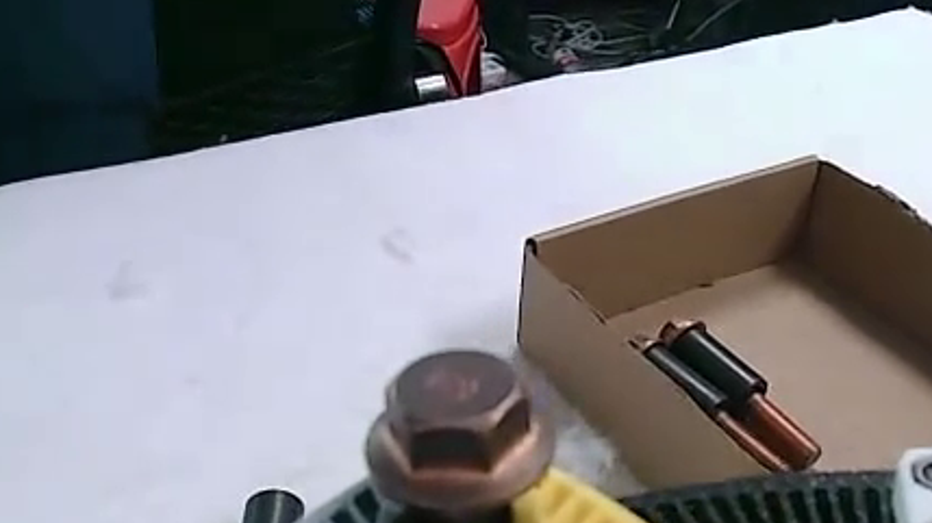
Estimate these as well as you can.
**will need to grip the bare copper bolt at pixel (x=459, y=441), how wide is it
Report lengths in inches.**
0.8 inches

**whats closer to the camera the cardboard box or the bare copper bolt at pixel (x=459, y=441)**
the bare copper bolt

